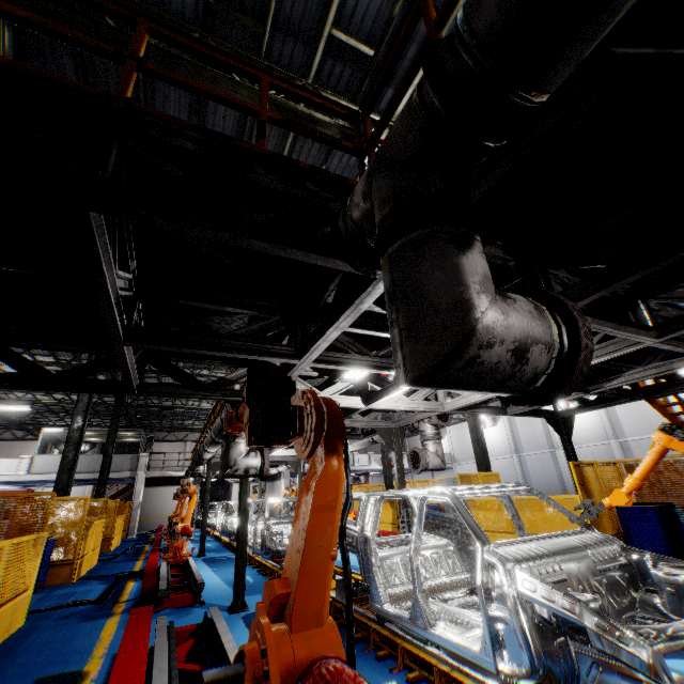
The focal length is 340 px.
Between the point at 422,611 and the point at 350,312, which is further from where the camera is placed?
the point at 422,611

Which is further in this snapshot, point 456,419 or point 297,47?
point 456,419

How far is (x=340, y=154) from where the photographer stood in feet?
26.6

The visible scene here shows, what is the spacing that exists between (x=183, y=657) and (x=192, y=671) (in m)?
0.69

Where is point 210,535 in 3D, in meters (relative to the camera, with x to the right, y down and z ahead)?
(-8.03, 11.80, 20.81)

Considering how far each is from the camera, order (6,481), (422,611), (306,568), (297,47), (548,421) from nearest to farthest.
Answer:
(306,568), (422,611), (297,47), (548,421), (6,481)

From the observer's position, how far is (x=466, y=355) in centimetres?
129

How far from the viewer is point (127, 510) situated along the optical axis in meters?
23.3

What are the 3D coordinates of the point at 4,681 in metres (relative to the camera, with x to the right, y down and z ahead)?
(-4.12, 4.15, 4.18)

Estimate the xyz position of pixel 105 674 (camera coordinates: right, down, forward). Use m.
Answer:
(-2.89, 4.07, 4.18)

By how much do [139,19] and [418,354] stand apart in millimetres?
3629

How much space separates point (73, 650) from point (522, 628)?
6.25 meters

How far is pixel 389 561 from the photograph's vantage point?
16.0 ft

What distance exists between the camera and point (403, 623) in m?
3.68

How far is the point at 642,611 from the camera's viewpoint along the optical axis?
2.99 m

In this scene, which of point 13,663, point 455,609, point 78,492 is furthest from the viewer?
point 78,492

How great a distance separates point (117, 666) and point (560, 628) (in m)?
3.60

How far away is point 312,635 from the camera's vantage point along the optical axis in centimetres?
156

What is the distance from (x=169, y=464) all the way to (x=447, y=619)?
38124 mm

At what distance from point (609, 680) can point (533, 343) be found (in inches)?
107

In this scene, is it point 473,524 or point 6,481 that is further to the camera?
point 6,481

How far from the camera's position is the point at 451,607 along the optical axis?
4289 millimetres

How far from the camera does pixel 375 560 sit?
4.37 metres
